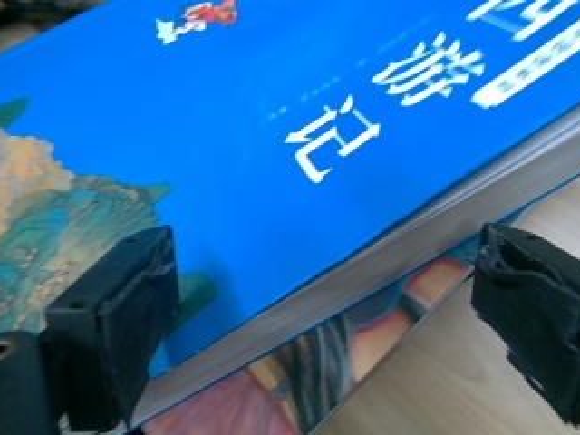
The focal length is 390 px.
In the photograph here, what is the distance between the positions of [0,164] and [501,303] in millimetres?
167

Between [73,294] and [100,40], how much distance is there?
0.15 m

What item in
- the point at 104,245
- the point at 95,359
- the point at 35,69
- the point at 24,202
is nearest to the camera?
the point at 95,359

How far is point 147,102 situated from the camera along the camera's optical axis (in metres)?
0.15

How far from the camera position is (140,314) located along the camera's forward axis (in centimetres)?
7.2

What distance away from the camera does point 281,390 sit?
4.56 inches

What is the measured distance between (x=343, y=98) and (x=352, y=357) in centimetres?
8.3

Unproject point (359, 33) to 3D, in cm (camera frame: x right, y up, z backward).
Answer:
(2.6, 6.8, -14.4)

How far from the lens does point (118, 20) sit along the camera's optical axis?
17.7 cm

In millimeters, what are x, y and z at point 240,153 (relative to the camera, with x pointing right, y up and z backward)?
(-16, 21, -128)

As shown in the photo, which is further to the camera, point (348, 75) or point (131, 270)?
point (348, 75)

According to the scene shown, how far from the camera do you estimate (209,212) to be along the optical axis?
120mm

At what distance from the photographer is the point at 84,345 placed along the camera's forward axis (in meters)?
0.06

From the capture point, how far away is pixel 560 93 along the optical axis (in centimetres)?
11.0

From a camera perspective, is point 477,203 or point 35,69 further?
point 35,69

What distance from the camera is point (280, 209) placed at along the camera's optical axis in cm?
11.5

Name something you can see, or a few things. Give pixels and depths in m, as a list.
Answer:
- red book (345, 363): 0.117 m
- blue cover (290, 98): 0.135 m

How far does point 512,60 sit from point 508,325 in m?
0.08
